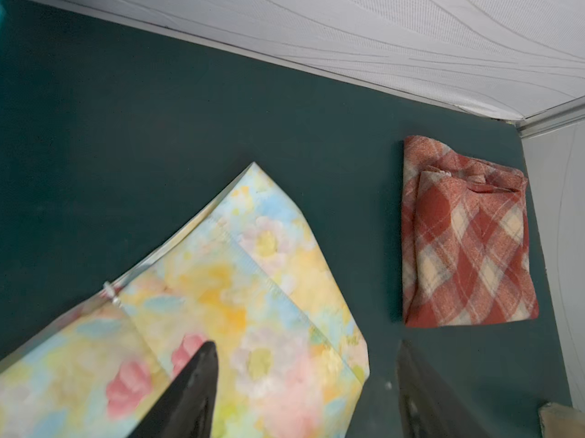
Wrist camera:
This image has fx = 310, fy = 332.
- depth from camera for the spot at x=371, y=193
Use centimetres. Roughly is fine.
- 37 cm
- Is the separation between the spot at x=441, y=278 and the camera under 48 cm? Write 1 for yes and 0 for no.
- 1
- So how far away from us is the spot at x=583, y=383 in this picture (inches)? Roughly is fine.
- 19 in
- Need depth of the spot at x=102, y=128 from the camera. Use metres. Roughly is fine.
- 0.27 m
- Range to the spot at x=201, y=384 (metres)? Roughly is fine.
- 0.08 m
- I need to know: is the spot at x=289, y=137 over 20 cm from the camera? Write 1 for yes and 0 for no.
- 1
